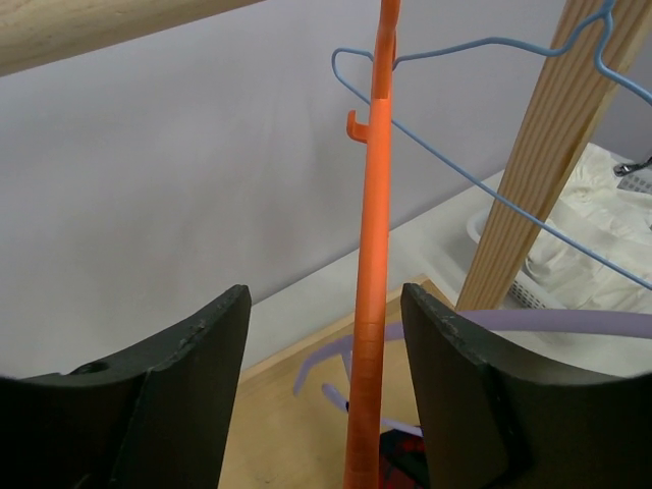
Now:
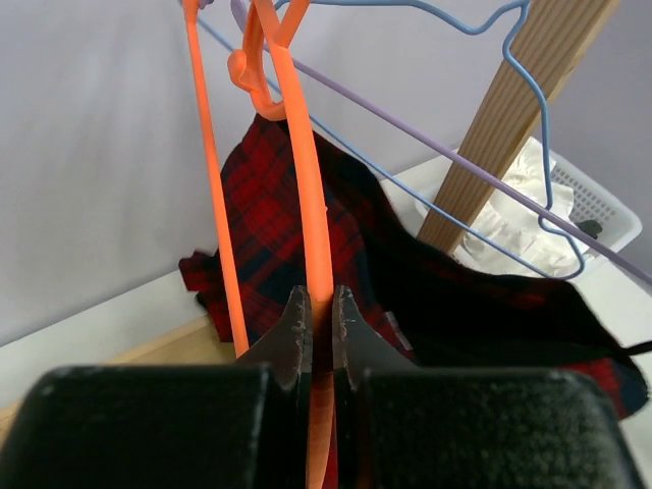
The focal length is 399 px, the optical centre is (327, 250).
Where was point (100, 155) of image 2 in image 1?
[151, 216]
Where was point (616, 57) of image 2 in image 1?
out of view
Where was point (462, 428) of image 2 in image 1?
on the gripper
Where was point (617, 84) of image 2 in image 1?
out of view
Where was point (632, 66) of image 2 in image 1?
out of view
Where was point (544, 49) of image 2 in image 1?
[582, 64]
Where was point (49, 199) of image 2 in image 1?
[110, 260]
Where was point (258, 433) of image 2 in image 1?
on the gripper
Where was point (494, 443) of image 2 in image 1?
on the gripper
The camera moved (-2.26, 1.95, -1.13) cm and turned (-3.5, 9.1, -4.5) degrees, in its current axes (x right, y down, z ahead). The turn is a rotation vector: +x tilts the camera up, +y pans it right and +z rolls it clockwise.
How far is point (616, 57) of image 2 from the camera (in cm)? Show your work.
Same point in image 1: out of view, so can't triangulate
Depth ≈ 69.4 cm
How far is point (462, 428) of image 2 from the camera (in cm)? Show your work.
Same point in image 1: it moves with the camera, so can't triangulate
Depth ≈ 3.1 cm
